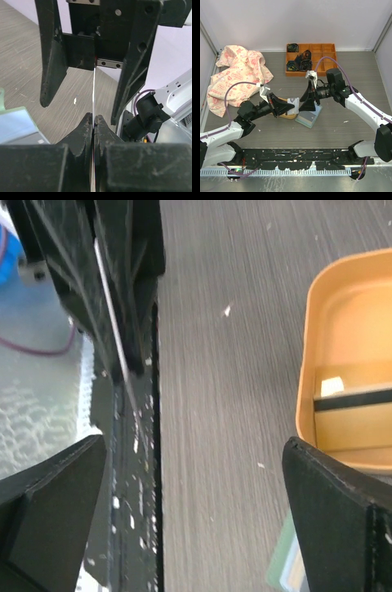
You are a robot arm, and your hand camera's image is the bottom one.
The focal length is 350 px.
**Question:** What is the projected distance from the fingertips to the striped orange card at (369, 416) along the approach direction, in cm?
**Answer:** I'd say 9.9 centimeters.

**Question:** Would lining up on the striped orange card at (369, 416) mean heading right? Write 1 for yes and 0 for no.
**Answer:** 1

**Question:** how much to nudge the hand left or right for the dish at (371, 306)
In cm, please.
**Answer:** 16.6 centimeters right, more or less.

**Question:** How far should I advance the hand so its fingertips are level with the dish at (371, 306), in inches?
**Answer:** Around 7.7 inches to go.

